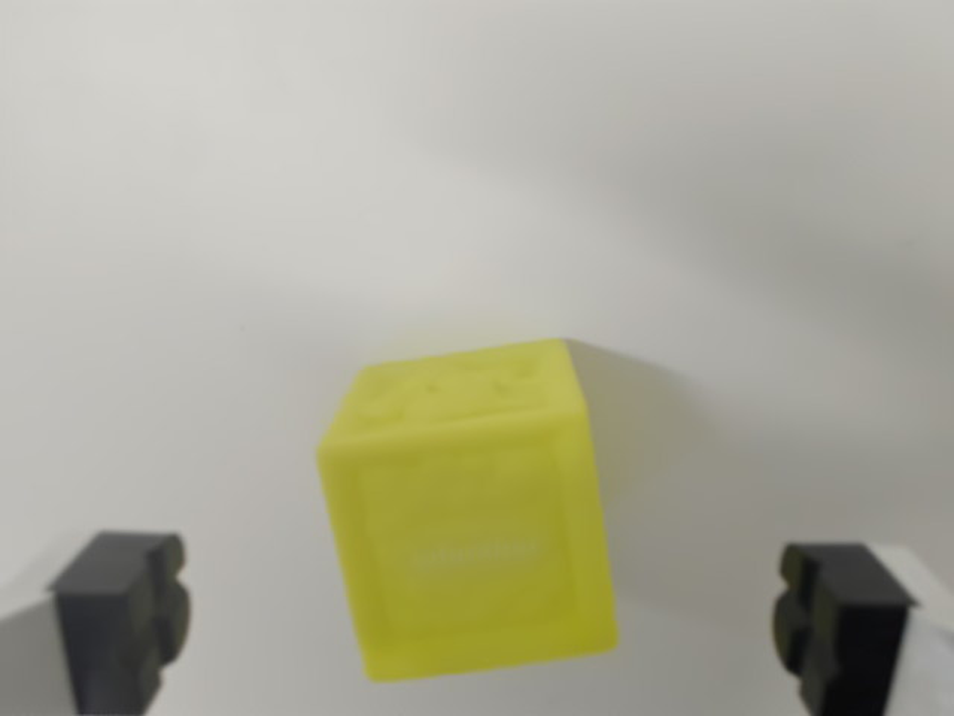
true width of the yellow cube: 0.053 m
